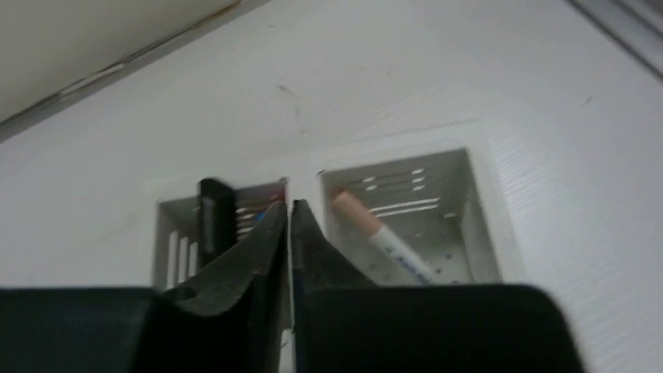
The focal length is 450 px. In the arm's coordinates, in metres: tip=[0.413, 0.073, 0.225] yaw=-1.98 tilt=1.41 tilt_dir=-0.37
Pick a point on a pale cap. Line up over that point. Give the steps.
Pale cap: pixel (358, 214)
Going straight down, the gripper lands at: (377, 316)
Gap right in the image ≈ 0.009 m (as if seen from straight overhead; perspective puts the point's pixel left of the landing spot)
Gap up in the image ≈ 0.034 m
Image right, in the arm's axes = (cos(yaw), sin(yaw)) = (cos(-1.98), sin(-1.98)) = (-0.398, -0.917)
Image up, in the arm's axes = (-sin(yaw), cos(yaw)) = (0.917, -0.398)
Move = gap right * image right + gap up * image up = 0.009 * (-0.398, -0.917) + 0.034 * (0.917, -0.398) = (0.028, -0.022) m
Target = tip + move = (0.413, 0.073) + (0.028, -0.022) = (0.441, 0.051) m
Length of the move = sqrt(0.028^2 + (-0.022)^2) = 0.036 m
Already lined up (within 0.02 m)? 0.036 >= 0.02, so no
